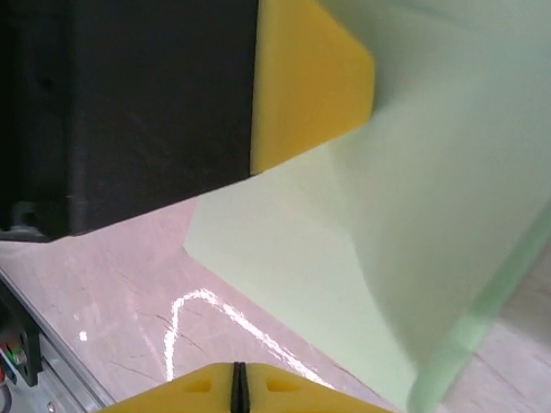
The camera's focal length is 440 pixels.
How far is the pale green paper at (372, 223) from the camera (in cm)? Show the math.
Physical span ≈ 9.8 cm
Edges: (307, 338), (481, 34)
Span in the image = √((481 - 307)² + (338 - 34)²) = 350 px
Depth = focal length × physical span / span in the image = 440 × 9.8 / 350 = 12.3 cm
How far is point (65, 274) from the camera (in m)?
0.28
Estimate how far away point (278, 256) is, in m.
0.14
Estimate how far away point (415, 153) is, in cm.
10.3
